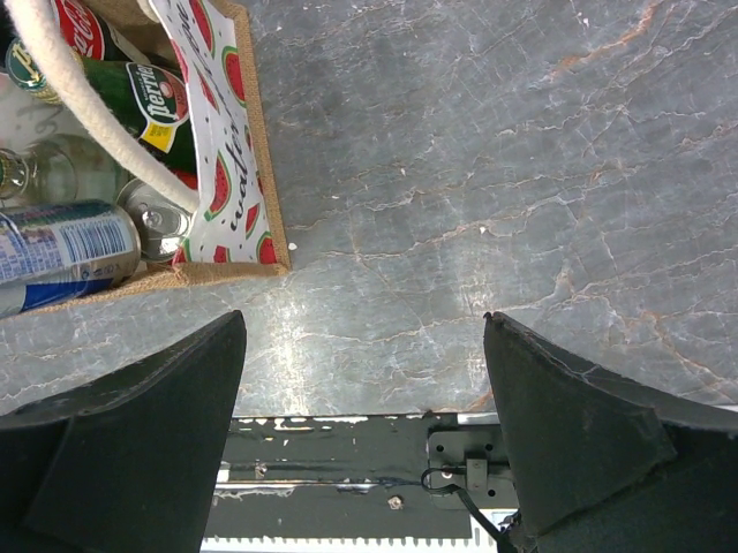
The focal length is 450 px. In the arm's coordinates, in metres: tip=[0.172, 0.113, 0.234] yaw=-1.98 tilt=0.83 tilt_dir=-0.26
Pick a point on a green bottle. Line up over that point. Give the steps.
Green bottle: pixel (144, 97)
Where the gripper would land: (407, 279)
Error right in the picture ~ -0.138 m
Error up in the picture ~ 0.109 m
Picture right, in the arm's axes = (cos(yaw), sin(yaw)) = (cos(-1.98), sin(-1.98)) = (-0.398, -0.917)
Picture up, in the arm's axes = (-sin(yaw), cos(yaw)) = (0.917, -0.398)
Move = error right * picture right + error up * picture up = -0.138 * (-0.398, -0.917) + 0.109 * (0.917, -0.398) = (0.155, 0.083) m
New position = tip + move = (0.172, 0.113) + (0.155, 0.083) = (0.327, 0.196) m
Distance to move = sqrt(0.155**2 + 0.083**2) = 0.176 m
Already lined up (within 0.02 m)? 0.176 >= 0.02, so no
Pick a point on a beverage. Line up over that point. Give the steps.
Beverage: pixel (62, 250)
Where the gripper would land: (407, 279)
Error right in the picture ~ -0.167 m
Error up in the picture ~ 0.025 m
Picture right, in the arm's axes = (cos(yaw), sin(yaw)) = (cos(-1.98), sin(-1.98)) = (-0.398, -0.917)
Picture up, in the arm's axes = (-sin(yaw), cos(yaw)) = (0.917, -0.398)
Move = error right * picture right + error up * picture up = -0.167 * (-0.398, -0.917) + 0.025 * (0.917, -0.398) = (0.089, 0.143) m
New position = tip + move = (0.172, 0.113) + (0.089, 0.143) = (0.261, 0.256) m
Distance to move = sqrt(0.089**2 + 0.143**2) = 0.168 m
Already lined up (within 0.02 m)? 0.168 >= 0.02, so no
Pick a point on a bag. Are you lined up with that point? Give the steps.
Bag: pixel (35, 20)
Where the gripper would land: (407, 279)
Error right in the picture ~ -0.088 m
Error up in the picture ~ 0.089 m
Picture right, in the arm's axes = (cos(yaw), sin(yaw)) = (cos(-1.98), sin(-1.98)) = (-0.398, -0.917)
Picture up, in the arm's axes = (-sin(yaw), cos(yaw)) = (0.917, -0.398)
Move = error right * picture right + error up * picture up = -0.088 * (-0.398, -0.917) + 0.089 * (0.917, -0.398) = (0.117, 0.045) m
New position = tip + move = (0.172, 0.113) + (0.117, 0.045) = (0.289, 0.158) m
Distance to move = sqrt(0.117**2 + 0.045**2) = 0.125 m
Lined up (within 0.02 m)? 0.125 >= 0.02, so no
